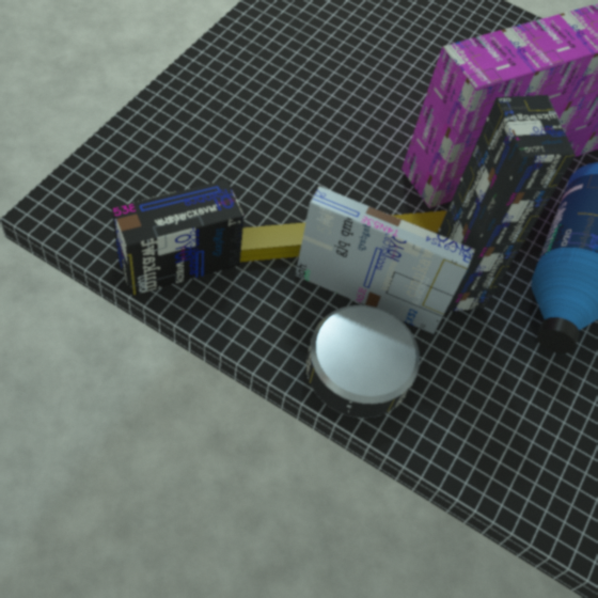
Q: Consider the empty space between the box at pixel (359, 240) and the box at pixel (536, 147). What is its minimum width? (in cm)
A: 0.6
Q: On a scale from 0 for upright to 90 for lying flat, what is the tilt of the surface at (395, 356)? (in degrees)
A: 90
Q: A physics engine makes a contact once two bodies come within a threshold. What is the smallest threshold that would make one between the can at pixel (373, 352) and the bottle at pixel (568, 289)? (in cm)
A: 10.0
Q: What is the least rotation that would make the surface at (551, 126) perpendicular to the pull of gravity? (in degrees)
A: 0
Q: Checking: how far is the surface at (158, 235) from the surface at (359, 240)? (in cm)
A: 15.2
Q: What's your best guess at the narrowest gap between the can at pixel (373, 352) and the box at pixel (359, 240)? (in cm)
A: 1.7
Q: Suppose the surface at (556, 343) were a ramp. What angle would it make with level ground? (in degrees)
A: 90
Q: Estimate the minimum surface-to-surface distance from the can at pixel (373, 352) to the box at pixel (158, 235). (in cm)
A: 9.3
